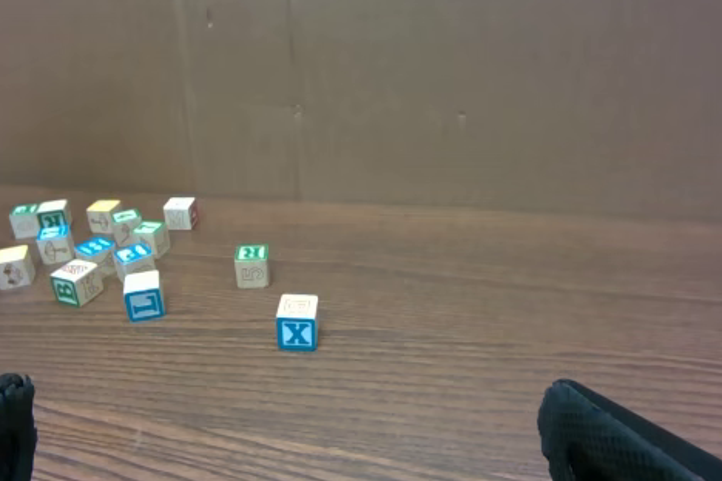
Query: Which side of the frame, left or right, is free of the soccer-ball block at <252, 253>?
(1) right
(2) left
Result: (1)
Query: If this image were rotated 180 degrees, which side of the gripper would the white cube at <77, 281> be on, right or left?
(1) left
(2) right
Result: (2)
Query: Is the pixel column number of the white cube at <77, 281> lower than that of the image's centre column?
(1) yes
(2) no
Result: (1)
